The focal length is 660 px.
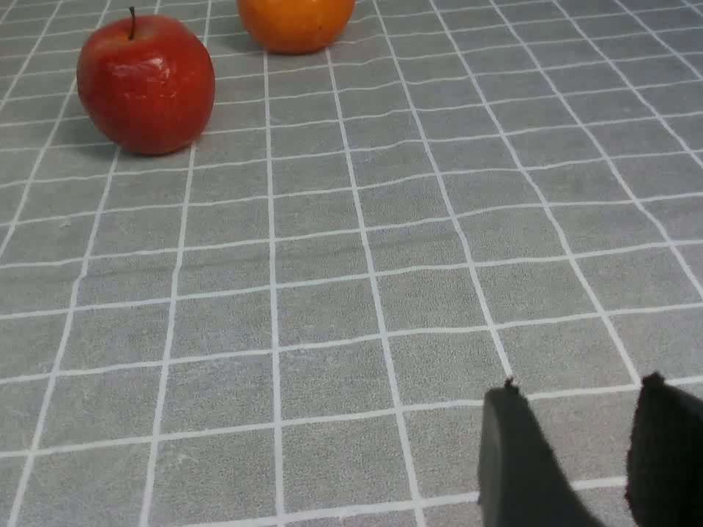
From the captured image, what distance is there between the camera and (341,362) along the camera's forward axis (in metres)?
0.291

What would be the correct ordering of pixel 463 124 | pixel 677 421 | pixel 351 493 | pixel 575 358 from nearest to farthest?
pixel 677 421 → pixel 351 493 → pixel 575 358 → pixel 463 124

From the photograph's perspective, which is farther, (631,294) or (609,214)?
(609,214)

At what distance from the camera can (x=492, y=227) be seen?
355mm

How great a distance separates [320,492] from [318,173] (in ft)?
0.697

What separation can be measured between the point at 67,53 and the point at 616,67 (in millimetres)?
436

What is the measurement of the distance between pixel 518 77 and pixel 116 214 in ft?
0.948

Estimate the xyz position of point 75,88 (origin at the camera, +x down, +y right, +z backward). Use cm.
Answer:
(-13.5, -21.4, -50.9)

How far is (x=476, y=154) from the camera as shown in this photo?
408mm

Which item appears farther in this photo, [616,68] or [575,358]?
[616,68]

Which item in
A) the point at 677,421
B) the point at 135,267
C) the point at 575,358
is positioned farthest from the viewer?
the point at 135,267

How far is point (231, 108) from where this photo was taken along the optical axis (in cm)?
47.2

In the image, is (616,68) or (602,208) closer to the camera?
(602,208)

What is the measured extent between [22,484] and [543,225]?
27.0cm

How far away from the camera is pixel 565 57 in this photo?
19.50 inches

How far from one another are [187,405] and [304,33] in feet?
1.055

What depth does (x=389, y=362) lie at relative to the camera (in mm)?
288

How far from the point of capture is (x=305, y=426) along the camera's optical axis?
0.266m

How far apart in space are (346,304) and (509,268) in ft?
0.269

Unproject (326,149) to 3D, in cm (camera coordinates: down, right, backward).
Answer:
(-7.3, -1.6, -42.4)

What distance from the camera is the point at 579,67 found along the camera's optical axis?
1.582ft

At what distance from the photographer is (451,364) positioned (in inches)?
11.29

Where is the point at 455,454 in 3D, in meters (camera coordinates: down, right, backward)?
(0.073, 0.039, -0.254)
